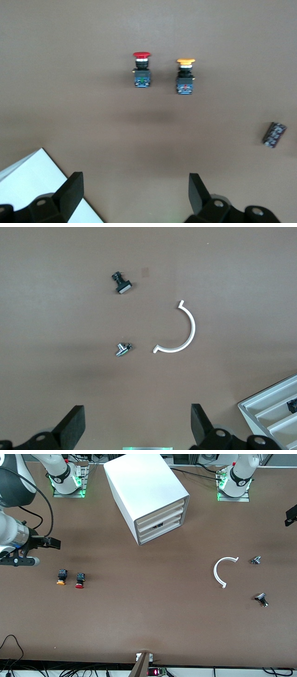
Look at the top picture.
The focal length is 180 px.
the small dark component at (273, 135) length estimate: 65 mm
